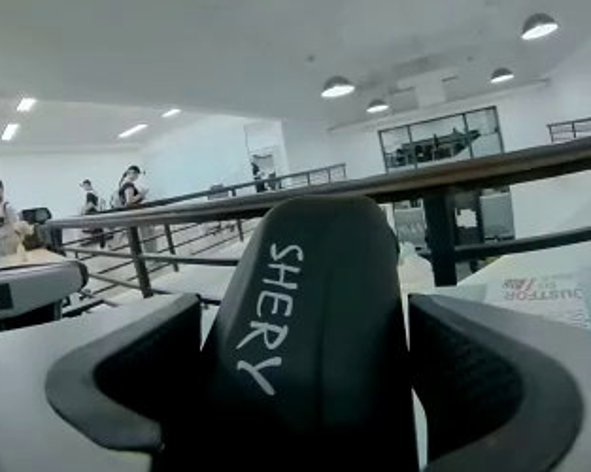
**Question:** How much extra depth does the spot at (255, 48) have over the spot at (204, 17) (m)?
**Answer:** 0.91 metres

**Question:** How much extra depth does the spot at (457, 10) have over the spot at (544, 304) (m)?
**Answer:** 3.13 metres

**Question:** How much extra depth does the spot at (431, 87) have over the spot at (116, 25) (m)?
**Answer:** 2.92 metres

